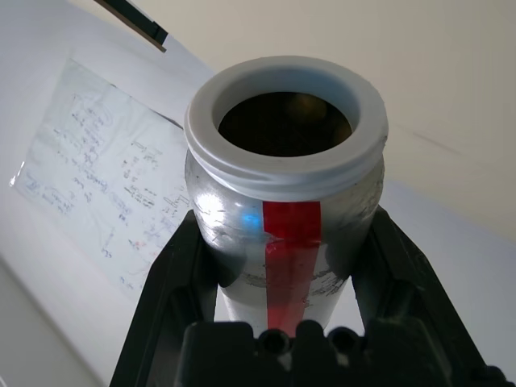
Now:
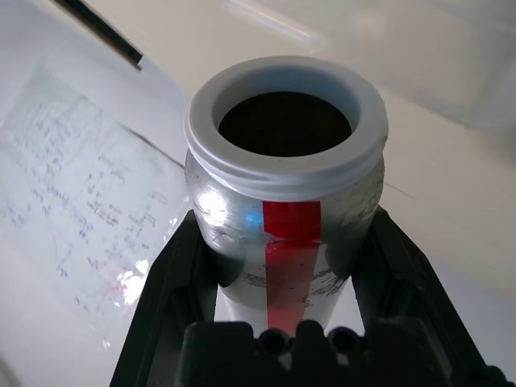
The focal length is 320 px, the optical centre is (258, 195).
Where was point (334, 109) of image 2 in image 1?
on the gripper
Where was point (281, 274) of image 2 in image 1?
on the gripper
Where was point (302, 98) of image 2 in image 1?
moved
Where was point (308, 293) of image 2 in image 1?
on the gripper
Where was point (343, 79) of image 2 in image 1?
on the gripper
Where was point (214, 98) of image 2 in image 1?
on the gripper
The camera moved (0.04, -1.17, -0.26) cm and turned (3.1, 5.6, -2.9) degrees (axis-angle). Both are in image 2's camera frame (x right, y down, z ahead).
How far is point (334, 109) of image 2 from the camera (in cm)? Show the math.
Same point in image 1: it moves with the camera, so can't triangulate
Depth ≈ 8.5 cm
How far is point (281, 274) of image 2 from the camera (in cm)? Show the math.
Same point in image 1: it moves with the camera, so can't triangulate
Depth ≈ 8.0 cm
